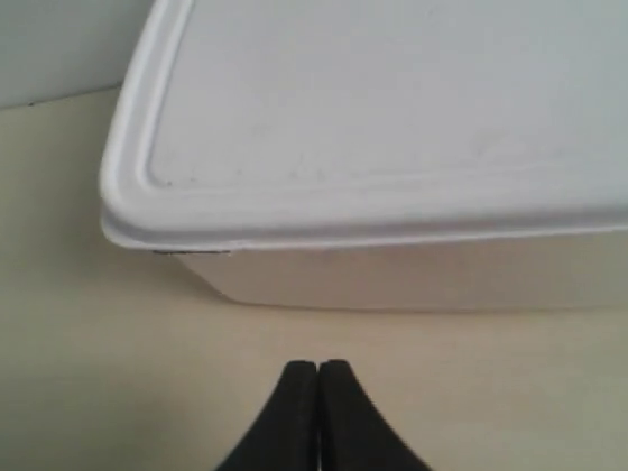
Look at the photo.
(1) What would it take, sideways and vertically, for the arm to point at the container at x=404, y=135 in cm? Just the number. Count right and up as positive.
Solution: +2.1, +5.3
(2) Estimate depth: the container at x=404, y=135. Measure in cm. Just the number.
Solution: 13.4
